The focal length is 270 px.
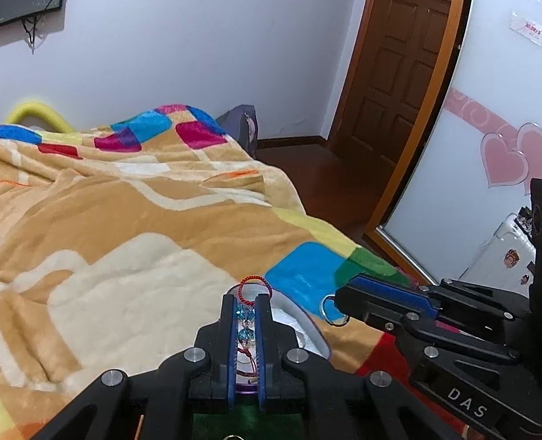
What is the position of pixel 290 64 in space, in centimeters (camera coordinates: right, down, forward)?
(14.6, -103.5, 158.0)

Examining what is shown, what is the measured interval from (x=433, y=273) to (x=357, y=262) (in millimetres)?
1011

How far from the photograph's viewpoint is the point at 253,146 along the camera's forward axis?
57.18 inches

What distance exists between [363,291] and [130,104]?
1.41 m

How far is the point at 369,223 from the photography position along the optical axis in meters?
1.30

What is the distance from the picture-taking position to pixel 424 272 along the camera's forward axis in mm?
1111

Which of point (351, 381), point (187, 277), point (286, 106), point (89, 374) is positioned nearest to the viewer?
point (351, 381)

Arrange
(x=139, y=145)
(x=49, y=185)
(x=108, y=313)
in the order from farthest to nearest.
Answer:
(x=139, y=145), (x=49, y=185), (x=108, y=313)

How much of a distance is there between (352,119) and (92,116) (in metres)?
1.76

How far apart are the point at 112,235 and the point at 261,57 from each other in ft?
5.09

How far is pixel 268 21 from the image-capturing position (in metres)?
1.27

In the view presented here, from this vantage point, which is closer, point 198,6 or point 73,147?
point 73,147

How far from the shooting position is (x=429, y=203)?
1.04 m

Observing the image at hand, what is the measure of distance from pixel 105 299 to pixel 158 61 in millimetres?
1305

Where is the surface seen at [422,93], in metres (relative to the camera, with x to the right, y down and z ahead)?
(0.987, -0.820, 1.398)

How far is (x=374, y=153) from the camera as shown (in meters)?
1.84

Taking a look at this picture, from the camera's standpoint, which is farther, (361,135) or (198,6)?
(361,135)

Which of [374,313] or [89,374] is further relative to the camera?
[89,374]

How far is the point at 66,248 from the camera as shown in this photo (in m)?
0.22

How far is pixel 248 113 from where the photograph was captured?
4.530 ft

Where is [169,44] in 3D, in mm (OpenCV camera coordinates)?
(-479, -891, 1065)

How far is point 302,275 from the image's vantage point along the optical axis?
287 millimetres

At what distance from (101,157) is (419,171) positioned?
3.830 feet
